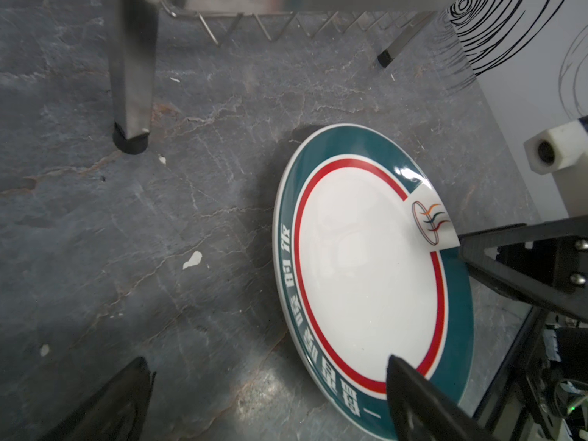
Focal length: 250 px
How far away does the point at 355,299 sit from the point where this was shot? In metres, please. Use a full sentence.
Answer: In camera coordinates, the point at 355,299 has a depth of 0.180 meters.
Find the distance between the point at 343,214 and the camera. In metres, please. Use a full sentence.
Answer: The distance from the camera to the point at 343,214 is 0.196 meters.
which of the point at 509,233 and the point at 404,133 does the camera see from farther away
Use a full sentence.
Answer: Given the point at 509,233 and the point at 404,133, the farther one from the lens is the point at 404,133.
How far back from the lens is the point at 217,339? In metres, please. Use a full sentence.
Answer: The distance between the camera and the point at 217,339 comes out to 0.125 meters.
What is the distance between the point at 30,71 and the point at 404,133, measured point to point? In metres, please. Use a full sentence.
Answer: The distance of the point at 30,71 from the point at 404,133 is about 0.317 meters.
